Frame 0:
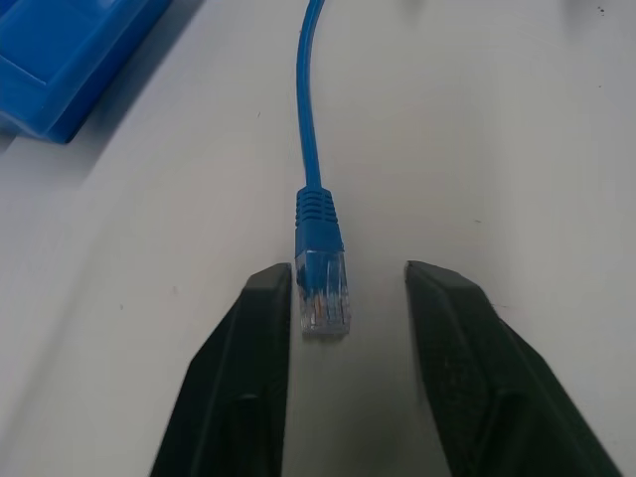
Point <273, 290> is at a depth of 4 inches.
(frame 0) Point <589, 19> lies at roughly 5 inches from the camera.
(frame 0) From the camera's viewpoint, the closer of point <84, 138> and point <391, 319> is point <391, 319>.
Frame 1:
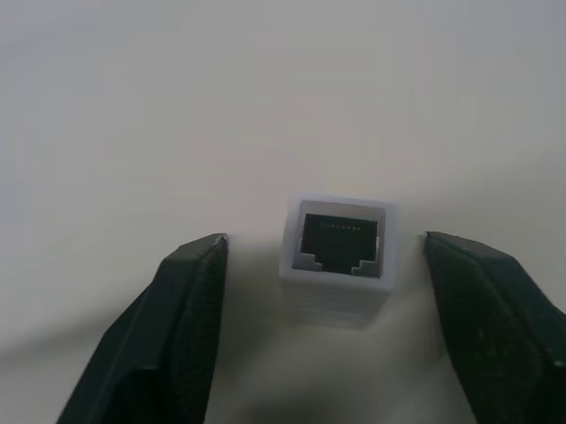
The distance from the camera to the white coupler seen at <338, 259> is 3 inches.
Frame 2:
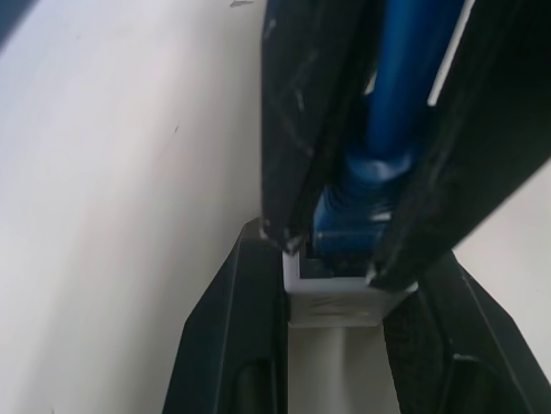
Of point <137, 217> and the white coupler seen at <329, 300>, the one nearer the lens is the white coupler seen at <329, 300>.
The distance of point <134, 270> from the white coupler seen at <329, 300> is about 2 inches.
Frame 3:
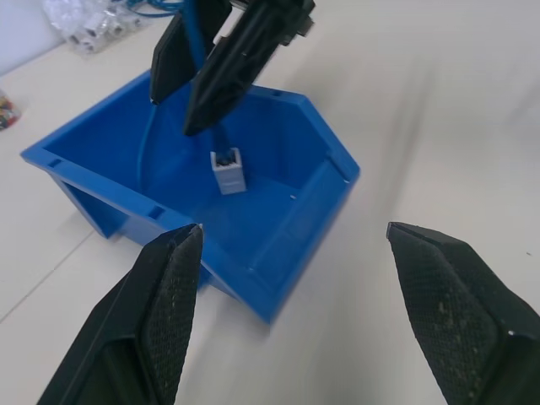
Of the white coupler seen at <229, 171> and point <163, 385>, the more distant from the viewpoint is the white coupler seen at <229, 171>.
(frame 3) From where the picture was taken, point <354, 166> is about 9 inches away.
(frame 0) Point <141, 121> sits 6 inches from the camera.
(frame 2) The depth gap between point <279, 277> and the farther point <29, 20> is 3 inches.
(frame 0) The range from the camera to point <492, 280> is 4 inches.
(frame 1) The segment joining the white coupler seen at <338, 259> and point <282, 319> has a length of 1 inch.
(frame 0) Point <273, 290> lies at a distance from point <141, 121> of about 4 inches.
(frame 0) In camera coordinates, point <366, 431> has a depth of 3 inches.
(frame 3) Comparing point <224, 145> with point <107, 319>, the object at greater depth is point <224, 145>.
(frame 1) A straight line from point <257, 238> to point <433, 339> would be 2 inches long.
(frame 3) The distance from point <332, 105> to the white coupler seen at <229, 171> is 6 inches.
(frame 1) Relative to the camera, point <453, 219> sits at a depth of 4 inches.
